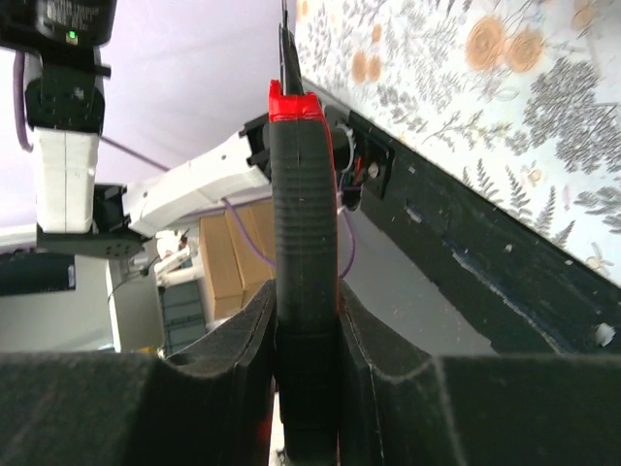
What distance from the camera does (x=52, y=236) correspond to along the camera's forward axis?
433mm

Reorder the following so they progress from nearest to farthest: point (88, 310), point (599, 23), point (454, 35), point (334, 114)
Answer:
point (599, 23) < point (454, 35) < point (334, 114) < point (88, 310)

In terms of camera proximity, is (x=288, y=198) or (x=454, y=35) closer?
(x=288, y=198)

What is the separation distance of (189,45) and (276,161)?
68.2 cm

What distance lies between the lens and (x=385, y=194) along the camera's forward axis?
1.605 ft

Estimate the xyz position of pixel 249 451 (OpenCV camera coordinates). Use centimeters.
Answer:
(-1.2, 4.3, 7.7)

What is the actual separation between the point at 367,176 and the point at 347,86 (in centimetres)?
13.2

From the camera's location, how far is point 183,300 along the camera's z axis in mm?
2784

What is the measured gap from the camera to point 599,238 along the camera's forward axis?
24.6cm

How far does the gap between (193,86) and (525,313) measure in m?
0.657

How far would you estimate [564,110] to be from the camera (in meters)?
0.255

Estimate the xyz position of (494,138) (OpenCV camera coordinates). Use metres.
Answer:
(0.152, -0.082, 0.313)

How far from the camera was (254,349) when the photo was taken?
0.268ft

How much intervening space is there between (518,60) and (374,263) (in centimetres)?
32.1

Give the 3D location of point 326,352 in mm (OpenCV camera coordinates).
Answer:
(4, 31, 102)

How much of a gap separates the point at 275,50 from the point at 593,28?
0.598 m

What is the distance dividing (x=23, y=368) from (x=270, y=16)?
2.556 feet

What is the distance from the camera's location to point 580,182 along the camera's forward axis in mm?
252

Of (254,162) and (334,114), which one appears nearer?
(254,162)

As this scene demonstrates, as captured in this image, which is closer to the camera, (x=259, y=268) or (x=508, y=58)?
(x=508, y=58)

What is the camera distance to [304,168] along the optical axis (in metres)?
0.102

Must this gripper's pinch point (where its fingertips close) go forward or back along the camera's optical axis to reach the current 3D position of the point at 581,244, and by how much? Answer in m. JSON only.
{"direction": "forward", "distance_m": 0.108}

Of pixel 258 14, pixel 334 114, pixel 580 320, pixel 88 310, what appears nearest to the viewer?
pixel 580 320

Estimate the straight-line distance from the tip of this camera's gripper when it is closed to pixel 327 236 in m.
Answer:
0.051

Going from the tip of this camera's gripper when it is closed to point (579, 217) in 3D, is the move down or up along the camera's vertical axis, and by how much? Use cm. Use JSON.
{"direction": "up", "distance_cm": 3.2}

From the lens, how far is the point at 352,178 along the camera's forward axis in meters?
0.539

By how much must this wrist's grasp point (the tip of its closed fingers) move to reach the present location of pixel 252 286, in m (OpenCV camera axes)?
(-0.102, 0.069, 0.534)
